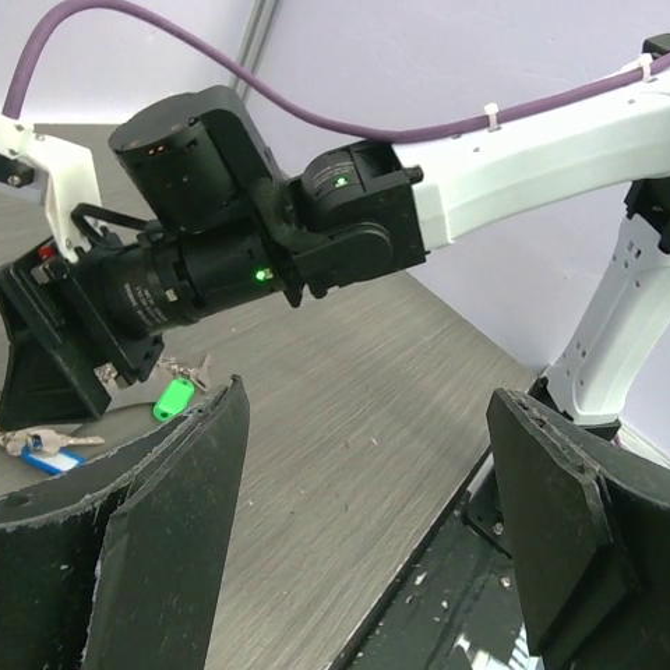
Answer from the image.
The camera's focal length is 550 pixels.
Q: To grab the green key at (175, 398), do I steer left or right?
A: Left
Q: The green key at (175, 398) — how far ahead of the fingertips along the approach axis? Give it in cm.
A: 18 centimetres
